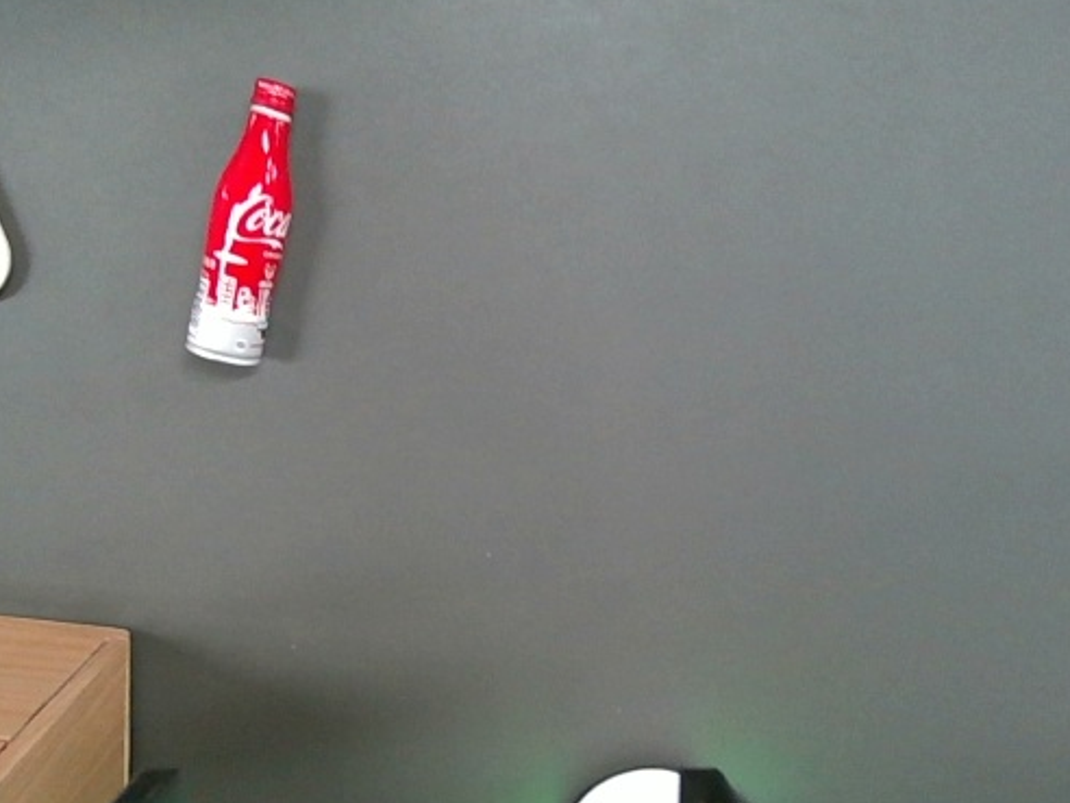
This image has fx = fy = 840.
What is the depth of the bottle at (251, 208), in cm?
55.6
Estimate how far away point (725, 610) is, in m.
0.697
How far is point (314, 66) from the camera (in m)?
0.579
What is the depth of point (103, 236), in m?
0.603
